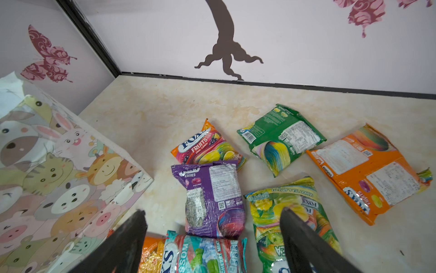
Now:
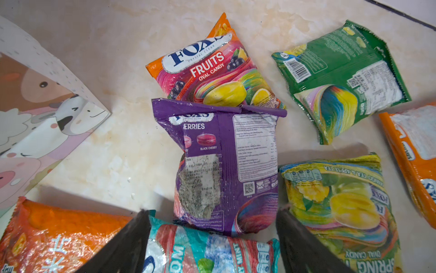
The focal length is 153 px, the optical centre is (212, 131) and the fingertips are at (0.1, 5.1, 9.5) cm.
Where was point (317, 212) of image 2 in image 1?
[266, 217]
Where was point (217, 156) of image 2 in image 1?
[201, 188]
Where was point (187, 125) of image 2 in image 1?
[186, 175]
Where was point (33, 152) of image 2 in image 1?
[120, 202]
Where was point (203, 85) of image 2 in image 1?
[198, 155]
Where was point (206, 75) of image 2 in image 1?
[199, 150]
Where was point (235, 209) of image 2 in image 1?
[216, 219]
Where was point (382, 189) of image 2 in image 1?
[311, 198]
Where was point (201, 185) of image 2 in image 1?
[195, 205]
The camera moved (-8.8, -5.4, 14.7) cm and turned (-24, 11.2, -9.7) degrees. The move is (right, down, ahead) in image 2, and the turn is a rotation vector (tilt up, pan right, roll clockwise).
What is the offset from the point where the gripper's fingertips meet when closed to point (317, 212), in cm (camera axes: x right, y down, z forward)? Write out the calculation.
Same point in image 1: (266, 217)
Lens distortion: small
With the camera's turn undone = (266, 217) rotated by (24, -11.2, 9.7) degrees = (222, 148)
Parallax in x = 222 - 317 = -95 px
Pixels from centre = 222 - 212 = 10 px
Depth = (focal length · move right - pixels from centre · move ahead) / parallax = (153 · (-8.8) - 10 · 14.7) / (-95) = (-1346.4 - 147) / (-95) = -1493.4 / (-95) = 15.7 cm
Right of the camera ≈ 10.8 cm
Down from the camera ≈ 7.8 cm
Offset = (right, down, depth) - fingertips = (10.8, 7.8, 15.7) - (0.1, 5.1, 9.5) = (10.7, 2.7, 6.2) cm
Would the fingertips close on that exact spot? no
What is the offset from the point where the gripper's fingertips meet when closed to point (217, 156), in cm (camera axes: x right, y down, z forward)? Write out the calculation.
Same point in image 1: (201, 188)
Lens distortion: small
With the camera's turn undone = (201, 188) rotated by (24, -11.2, 9.7) degrees = (167, 117)
Parallax in x = 167 - 217 = -50 px
Pixels from centre = 167 - 212 = -45 px
Depth = (focal length · move right - pixels from centre · move ahead) / parallax = (153 · (-8.8) - (-45) · 14.7) / (-50) = (-1346.4 - (-661.5)) / (-50) = -684.9 / (-50) = 13.7 cm
Right of the camera ≈ 0.4 cm
Down from the camera ≈ 2.1 cm
Offset = (right, down, depth) - fingertips = (0.4, 2.1, 13.7) - (0.1, 5.1, 9.5) = (0.3, -3.0, 4.2) cm
Would the fingertips close on that exact spot? no
